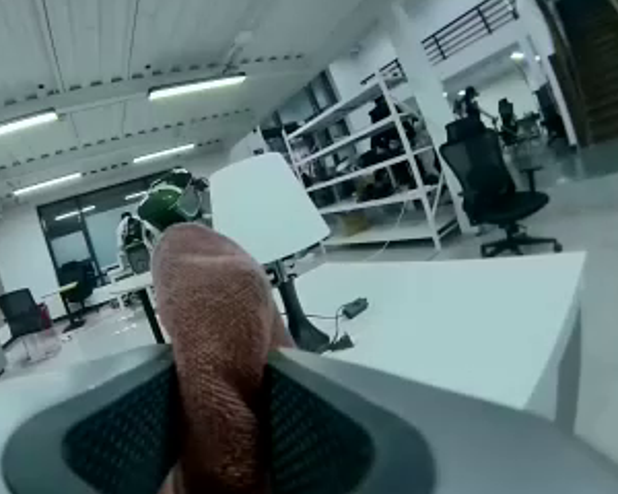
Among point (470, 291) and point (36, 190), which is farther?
point (36, 190)

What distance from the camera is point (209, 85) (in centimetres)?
300.0

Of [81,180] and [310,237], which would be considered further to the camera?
[81,180]

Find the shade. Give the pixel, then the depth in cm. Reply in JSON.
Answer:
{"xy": [270, 210], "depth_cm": 50.5}

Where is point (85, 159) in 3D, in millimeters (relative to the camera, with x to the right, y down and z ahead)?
(-3427, -1307, 3853)

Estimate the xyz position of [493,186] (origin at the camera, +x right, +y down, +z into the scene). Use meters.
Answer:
(1.526, -0.446, 2.479)

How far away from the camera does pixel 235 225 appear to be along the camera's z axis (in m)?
0.508

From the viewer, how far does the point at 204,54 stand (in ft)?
9.821

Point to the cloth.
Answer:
(215, 408)

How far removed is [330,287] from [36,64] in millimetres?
3085

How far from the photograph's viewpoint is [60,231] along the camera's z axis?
155.70 inches

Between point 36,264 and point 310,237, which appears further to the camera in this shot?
point 36,264

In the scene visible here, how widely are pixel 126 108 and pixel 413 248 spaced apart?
156.84 inches

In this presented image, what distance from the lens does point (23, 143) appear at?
2.839m

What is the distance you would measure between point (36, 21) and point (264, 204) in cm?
258.6

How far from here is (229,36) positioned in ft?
9.237

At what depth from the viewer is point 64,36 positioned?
1640 mm

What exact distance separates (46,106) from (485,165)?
13.977ft

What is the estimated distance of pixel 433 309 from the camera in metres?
0.639
